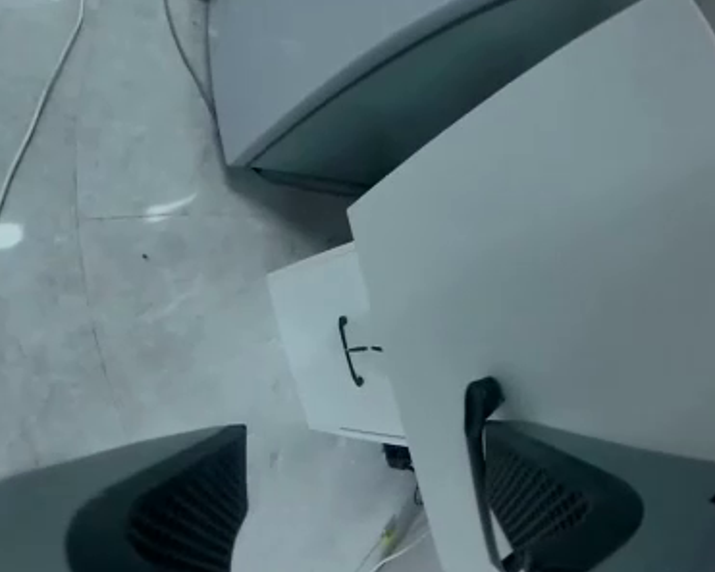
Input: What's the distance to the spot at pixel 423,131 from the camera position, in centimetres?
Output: Maybe 56.1 centimetres.
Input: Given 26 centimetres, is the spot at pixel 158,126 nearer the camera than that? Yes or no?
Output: No.
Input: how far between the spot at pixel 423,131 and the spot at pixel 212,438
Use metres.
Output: It's about 0.636 metres.
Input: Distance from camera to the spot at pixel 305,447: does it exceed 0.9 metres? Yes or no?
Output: No.
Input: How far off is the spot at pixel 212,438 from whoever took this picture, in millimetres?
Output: That's 76 millimetres.
